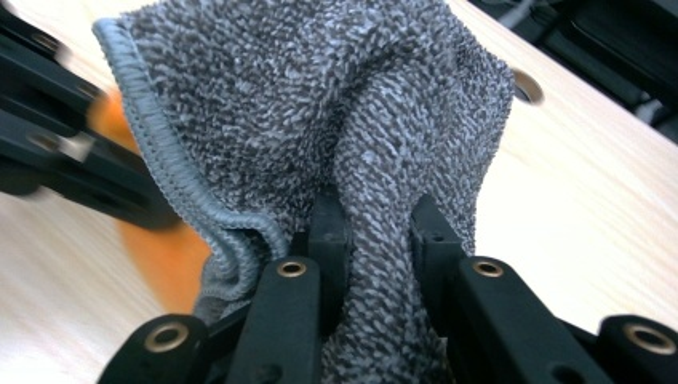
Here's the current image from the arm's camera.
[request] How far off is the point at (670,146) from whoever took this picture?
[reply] Around 39.7 centimetres
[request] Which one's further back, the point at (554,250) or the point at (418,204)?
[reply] The point at (554,250)
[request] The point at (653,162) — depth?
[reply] Around 37.2 centimetres
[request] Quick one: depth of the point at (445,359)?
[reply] Around 7.5 centimetres
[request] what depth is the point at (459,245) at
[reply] Around 7.7 centimetres
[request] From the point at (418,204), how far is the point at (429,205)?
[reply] Around 0.3 centimetres
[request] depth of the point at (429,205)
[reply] Around 9.1 centimetres
